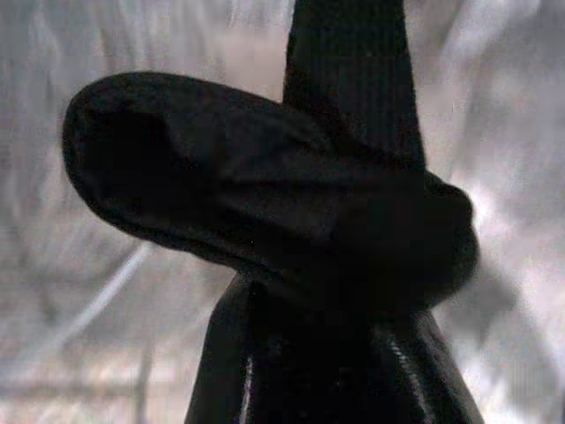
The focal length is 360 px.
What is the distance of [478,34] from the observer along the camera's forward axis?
78.7 cm

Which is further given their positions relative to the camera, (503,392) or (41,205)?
(41,205)

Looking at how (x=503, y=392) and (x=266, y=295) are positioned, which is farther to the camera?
(x=503, y=392)

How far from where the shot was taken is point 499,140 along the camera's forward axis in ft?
2.364

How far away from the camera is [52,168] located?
90.5 centimetres

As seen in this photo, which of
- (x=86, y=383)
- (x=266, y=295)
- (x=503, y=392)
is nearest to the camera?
(x=266, y=295)

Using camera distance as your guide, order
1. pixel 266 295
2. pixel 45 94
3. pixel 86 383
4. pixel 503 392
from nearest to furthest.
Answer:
pixel 266 295 → pixel 503 392 → pixel 86 383 → pixel 45 94

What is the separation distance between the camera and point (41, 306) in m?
0.820

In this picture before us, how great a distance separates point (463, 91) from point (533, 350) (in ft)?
1.719

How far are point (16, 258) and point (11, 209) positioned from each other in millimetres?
129

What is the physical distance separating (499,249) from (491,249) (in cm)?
1.4

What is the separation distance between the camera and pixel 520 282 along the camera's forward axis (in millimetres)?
651

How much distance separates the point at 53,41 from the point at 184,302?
2.847ft

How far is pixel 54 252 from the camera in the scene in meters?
0.848

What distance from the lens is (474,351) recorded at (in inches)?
24.86

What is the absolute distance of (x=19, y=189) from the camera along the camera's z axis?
2.983 ft

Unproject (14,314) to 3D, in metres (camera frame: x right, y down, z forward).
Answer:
(-0.626, 0.238, 0.828)

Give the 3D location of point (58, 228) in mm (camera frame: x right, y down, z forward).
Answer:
(-544, 38, 861)

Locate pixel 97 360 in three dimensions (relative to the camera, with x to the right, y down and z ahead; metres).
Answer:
(-0.394, 0.315, 0.755)

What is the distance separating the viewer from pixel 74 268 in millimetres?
826

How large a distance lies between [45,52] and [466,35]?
1115 mm

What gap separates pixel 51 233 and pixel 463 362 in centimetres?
93.9

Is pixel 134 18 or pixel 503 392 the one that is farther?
pixel 134 18
